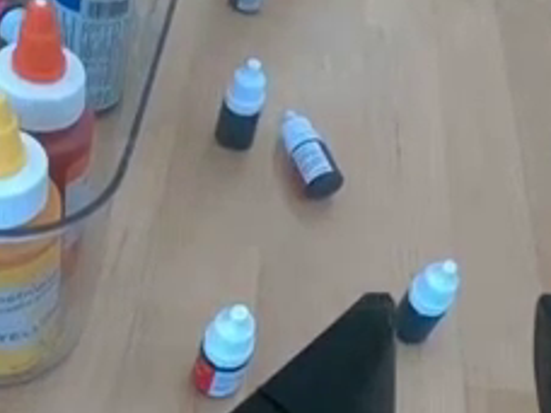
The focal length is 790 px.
Q: The spot at (332, 112) nearer to the lens than the spot at (102, 373)? Format: JSON
A: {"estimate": false}
Q: The spot at (204, 336) nearer to the lens than the spot at (85, 54)? Format: JSON
A: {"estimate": true}
Q: Guess how far the spot at (180, 295) is from the lens. (Unit: m) Format: JSON
A: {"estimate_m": 0.324}
Q: Could you work out the distance between the spot at (85, 54) and the spot at (520, 404), in m? Format: JSON
A: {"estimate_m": 0.233}
Q: Using depth, how far is the spot at (105, 324) from the spot at (332, 112), in m? Format: JSON
A: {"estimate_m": 0.171}
